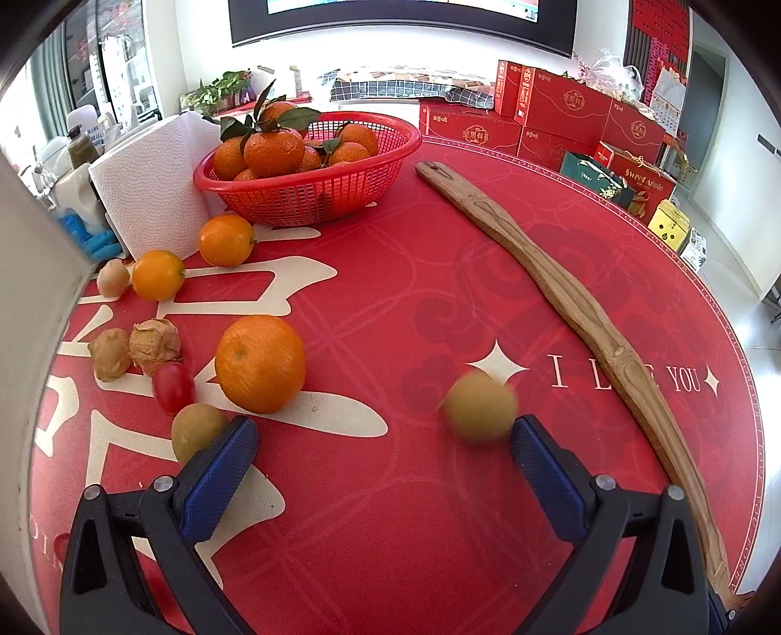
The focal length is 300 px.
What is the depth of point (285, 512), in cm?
9.2
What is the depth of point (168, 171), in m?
0.13
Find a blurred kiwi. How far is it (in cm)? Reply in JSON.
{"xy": [481, 406], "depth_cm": 10.0}
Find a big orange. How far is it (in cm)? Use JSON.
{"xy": [261, 364], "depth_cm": 9.7}
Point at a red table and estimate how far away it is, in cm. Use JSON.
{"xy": [391, 489], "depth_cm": 9.9}
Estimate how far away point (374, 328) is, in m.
0.14
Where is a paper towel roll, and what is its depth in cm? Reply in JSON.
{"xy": [152, 191], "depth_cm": 13.0}
